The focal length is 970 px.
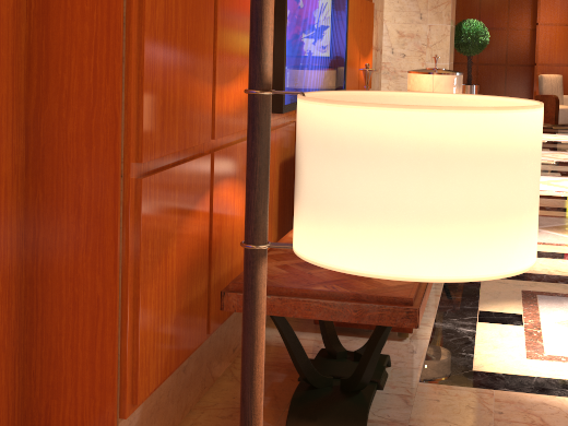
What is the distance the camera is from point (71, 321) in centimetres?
318

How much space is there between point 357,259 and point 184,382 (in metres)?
2.91

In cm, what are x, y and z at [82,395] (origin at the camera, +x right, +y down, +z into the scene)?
(-65, 59, 322)

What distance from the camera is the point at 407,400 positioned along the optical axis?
418cm

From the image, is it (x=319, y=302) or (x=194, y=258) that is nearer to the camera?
(x=319, y=302)

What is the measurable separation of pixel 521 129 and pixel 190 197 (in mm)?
2636

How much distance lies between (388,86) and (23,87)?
12349 mm

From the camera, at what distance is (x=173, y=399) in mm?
3776

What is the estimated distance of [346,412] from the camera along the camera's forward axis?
385 cm

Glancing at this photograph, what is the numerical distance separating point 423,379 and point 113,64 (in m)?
2.19

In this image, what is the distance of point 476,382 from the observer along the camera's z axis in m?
4.41

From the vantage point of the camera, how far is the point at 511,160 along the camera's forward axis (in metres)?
1.07

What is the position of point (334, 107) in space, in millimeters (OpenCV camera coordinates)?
(57, -118, 1081)

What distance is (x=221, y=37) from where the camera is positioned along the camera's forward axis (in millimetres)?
3874

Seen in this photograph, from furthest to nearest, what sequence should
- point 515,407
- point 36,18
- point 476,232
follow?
point 515,407 → point 36,18 → point 476,232

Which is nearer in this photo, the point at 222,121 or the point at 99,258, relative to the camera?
the point at 99,258

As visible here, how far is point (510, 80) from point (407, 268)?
2104 cm

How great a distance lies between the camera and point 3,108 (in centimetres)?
297

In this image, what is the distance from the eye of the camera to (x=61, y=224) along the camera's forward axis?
3.14 m

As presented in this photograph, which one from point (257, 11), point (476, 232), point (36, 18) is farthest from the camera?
point (36, 18)

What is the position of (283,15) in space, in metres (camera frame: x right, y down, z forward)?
(0.00, -0.97, 4.72)

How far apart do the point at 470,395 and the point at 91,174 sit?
2.04m

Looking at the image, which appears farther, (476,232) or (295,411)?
(295,411)
